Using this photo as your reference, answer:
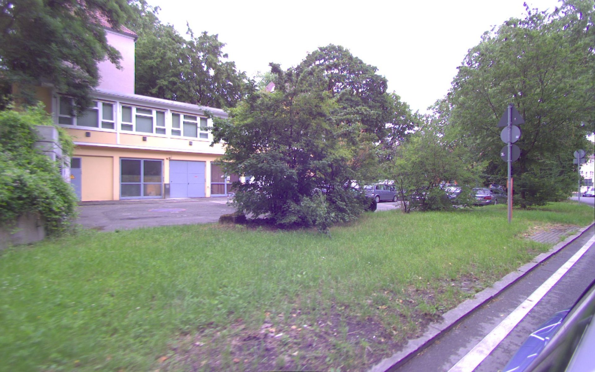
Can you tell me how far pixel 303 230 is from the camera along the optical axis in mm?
8722

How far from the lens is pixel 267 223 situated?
10292mm

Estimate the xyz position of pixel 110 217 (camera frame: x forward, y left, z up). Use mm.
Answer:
(13658, 8121, -1493)

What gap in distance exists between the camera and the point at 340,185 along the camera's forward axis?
38.4 ft

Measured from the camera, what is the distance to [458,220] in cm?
1045

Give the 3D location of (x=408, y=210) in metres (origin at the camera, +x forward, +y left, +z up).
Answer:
(13.70, -5.13, -1.23)

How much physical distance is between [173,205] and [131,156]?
7.27 meters

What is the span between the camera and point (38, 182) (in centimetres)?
706

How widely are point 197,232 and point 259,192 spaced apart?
2233mm

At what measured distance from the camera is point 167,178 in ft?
84.0

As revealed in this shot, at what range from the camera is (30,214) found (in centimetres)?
705

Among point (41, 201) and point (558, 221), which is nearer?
point (41, 201)

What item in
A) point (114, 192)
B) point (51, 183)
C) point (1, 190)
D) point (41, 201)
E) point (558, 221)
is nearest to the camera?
point (1, 190)

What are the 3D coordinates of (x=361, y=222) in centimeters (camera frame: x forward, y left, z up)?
(1018, -224, -127)

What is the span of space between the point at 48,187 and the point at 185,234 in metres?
3.38

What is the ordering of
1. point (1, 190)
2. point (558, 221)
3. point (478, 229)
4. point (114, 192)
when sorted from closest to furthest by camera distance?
point (1, 190), point (478, 229), point (558, 221), point (114, 192)

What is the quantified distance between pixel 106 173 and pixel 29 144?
1576 cm

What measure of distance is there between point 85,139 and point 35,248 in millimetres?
18666

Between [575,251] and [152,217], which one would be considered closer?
[575,251]

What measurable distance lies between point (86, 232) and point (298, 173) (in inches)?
253

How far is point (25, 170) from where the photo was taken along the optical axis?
24.8ft

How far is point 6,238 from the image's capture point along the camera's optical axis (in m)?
6.38
